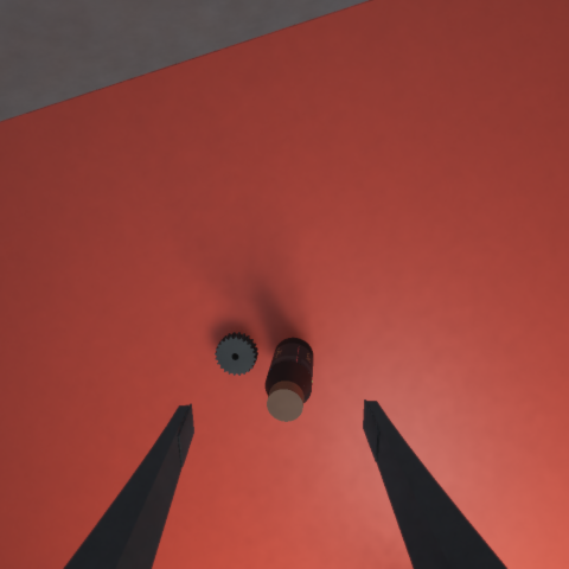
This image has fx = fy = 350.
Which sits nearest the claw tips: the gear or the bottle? The bottle.
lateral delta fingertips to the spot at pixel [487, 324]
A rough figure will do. Right 21 cm.
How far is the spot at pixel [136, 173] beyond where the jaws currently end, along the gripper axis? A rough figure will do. 22 cm.
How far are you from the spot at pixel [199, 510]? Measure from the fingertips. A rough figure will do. 37 cm.
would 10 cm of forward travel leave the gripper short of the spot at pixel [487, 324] Yes.
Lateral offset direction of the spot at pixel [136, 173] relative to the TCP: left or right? Left.
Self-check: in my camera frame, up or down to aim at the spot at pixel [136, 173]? Up.
